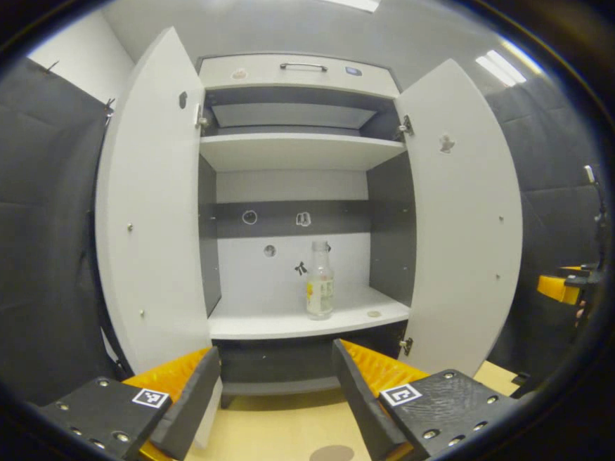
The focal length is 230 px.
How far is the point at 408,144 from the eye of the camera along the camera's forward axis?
0.475 metres

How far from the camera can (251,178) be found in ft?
2.213

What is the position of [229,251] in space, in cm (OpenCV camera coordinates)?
(-23.8, 7.5, 65.5)

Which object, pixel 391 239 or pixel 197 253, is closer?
pixel 197 253

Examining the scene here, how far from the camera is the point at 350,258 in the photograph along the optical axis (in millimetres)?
739

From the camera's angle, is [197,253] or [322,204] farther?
[322,204]

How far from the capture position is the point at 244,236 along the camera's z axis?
26.22 inches

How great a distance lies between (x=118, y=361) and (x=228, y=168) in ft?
3.783

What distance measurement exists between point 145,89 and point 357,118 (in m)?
0.635

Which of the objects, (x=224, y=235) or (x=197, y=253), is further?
(x=224, y=235)

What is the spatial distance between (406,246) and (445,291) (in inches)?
7.33

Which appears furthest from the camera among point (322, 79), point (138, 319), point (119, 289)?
point (322, 79)

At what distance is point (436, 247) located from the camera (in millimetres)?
417

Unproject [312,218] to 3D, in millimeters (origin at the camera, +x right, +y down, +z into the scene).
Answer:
(16, -44, 712)

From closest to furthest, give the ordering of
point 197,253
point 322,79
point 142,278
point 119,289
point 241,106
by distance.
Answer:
point 119,289 < point 142,278 < point 197,253 < point 322,79 < point 241,106

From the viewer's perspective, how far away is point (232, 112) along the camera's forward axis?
543mm

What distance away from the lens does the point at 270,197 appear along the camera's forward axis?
0.686 m

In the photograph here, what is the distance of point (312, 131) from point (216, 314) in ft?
2.340

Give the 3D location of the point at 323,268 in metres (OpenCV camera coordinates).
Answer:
(0.038, 0.099, 0.506)

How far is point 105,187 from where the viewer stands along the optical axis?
12.6cm

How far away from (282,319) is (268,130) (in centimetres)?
65.6

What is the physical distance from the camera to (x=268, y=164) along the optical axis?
62.9cm

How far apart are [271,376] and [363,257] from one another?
513mm
